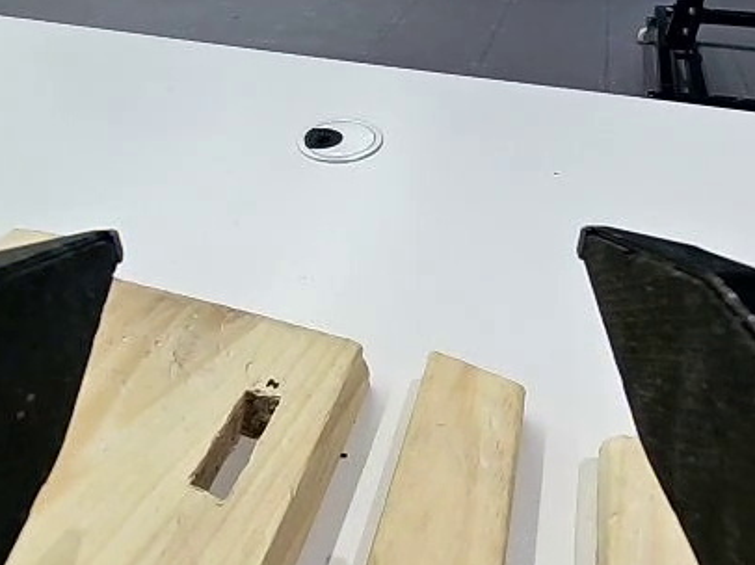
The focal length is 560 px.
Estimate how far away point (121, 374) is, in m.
0.202
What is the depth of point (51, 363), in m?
0.077
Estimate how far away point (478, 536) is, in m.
0.157
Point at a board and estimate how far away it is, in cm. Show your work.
Pixel: (437, 552)
Edges: (388, 490), (508, 524)
Span in pixels = sqrt((508 - 388)**2 + (524 - 490)**2) = 125 px
Physical span ~ 3.4 cm
Depth = focal length * physical span / span in pixels = 560 * 3.4 / 125 = 15.2 cm
